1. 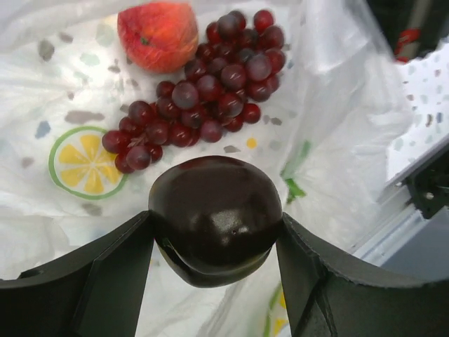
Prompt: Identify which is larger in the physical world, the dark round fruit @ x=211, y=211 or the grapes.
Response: dark round fruit

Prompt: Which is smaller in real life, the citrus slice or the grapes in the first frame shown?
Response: grapes

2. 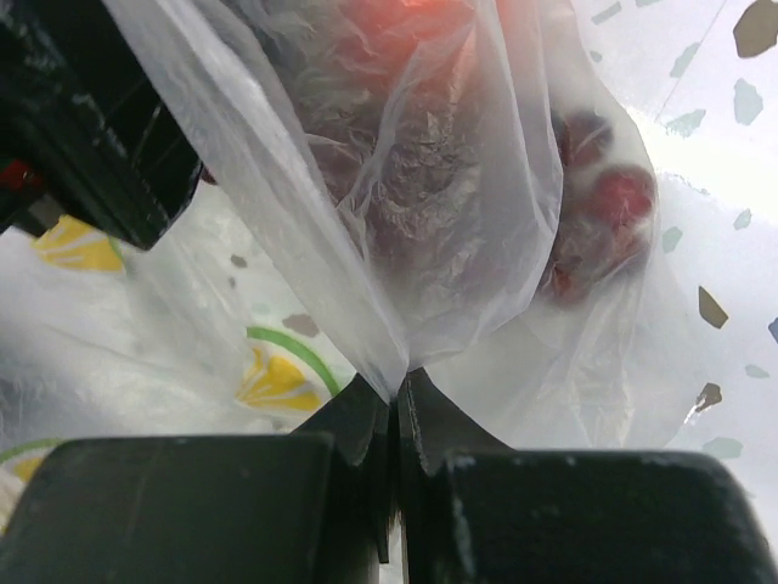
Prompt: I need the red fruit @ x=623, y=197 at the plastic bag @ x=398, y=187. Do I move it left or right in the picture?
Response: left

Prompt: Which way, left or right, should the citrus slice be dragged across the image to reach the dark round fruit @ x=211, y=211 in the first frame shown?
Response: right

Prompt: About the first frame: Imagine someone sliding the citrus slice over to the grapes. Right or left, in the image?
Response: right

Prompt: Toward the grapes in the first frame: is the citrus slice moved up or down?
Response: up

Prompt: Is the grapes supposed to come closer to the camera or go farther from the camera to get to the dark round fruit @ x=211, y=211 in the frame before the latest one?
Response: closer

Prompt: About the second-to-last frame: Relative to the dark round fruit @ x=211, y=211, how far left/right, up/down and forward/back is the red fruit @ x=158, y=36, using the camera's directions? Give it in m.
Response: left 0.046, then up 0.118, then forward 0.093

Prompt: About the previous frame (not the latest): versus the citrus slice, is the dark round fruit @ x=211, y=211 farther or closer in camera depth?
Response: closer

